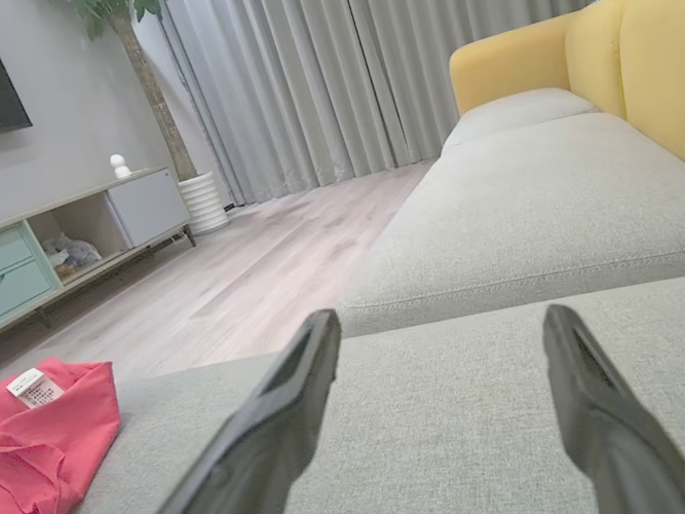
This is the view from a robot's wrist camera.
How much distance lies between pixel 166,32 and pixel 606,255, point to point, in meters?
Around 4.09m, point to point.

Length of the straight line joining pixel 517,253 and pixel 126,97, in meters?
3.45m

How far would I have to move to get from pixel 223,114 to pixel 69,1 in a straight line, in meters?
About 1.14m.

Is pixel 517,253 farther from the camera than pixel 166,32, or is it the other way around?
Pixel 166,32, by depth.

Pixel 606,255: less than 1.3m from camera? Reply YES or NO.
YES.

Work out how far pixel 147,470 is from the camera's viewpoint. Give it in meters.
Estimated at 0.37m.

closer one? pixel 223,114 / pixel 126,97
It's pixel 126,97.

